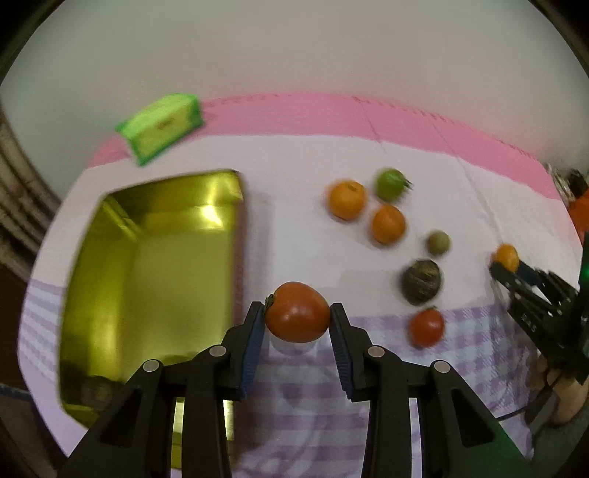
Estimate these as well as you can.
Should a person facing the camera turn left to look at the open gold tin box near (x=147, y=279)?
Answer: no
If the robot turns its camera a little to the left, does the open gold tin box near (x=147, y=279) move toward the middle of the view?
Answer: yes
